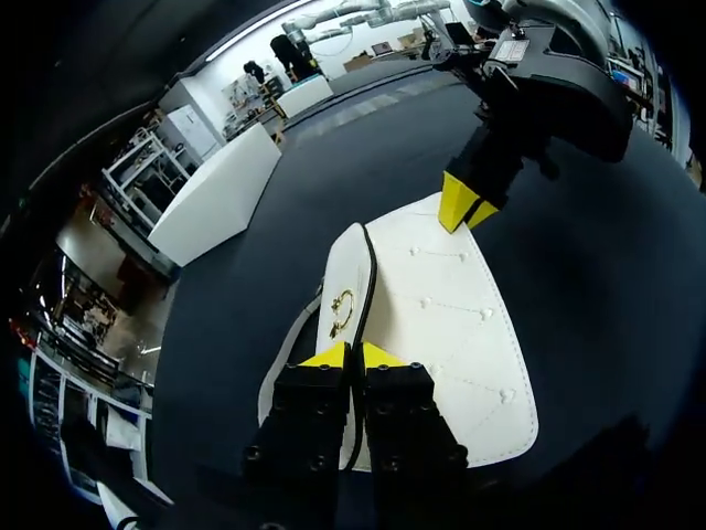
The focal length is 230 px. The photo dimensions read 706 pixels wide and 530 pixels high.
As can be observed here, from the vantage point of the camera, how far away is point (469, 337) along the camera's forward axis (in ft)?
0.384

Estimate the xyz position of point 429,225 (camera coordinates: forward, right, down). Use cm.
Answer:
(18.3, 6.3, -3.1)

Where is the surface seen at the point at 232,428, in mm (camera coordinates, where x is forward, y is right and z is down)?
(207, -149, 205)

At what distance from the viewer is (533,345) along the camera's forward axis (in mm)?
144

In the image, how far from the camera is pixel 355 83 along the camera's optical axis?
1.199 m

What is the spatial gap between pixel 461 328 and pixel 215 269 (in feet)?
1.578

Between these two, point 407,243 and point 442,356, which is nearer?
point 442,356

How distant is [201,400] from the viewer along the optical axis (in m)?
0.251

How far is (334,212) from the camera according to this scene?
36.5cm

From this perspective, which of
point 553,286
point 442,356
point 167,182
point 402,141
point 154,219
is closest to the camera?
point 442,356

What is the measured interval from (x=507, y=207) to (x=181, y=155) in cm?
484.4

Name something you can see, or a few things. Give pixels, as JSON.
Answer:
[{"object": "small gold clasp", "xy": [343, 313]}]

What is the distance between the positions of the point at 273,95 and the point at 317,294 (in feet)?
18.067

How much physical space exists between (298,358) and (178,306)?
16.39 inches

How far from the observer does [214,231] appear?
0.472 metres

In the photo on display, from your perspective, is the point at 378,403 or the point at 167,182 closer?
the point at 378,403

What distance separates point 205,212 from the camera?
432 millimetres

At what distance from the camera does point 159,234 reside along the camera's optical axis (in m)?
0.459
